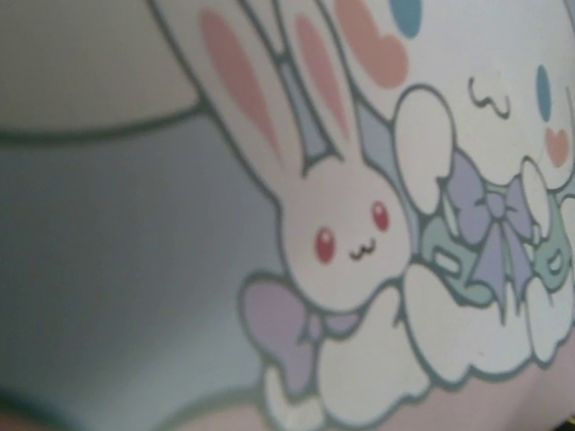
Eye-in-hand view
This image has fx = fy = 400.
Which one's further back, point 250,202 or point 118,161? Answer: Point 250,202
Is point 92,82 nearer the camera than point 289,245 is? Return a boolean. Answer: True
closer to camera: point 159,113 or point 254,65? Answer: Point 159,113
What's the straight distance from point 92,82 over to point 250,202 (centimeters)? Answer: Around 5.2 centimetres
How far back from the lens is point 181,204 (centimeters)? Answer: Around 10.5 centimetres
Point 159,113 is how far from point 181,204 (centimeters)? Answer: Around 2.4 centimetres
